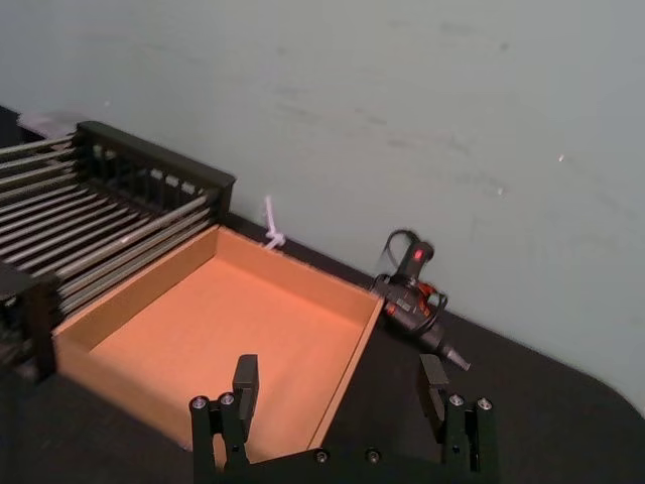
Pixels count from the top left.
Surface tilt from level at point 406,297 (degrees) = 29
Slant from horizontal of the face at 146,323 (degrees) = 0
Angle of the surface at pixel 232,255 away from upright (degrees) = 4
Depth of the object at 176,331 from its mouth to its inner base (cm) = 3.7
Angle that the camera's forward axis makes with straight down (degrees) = 60
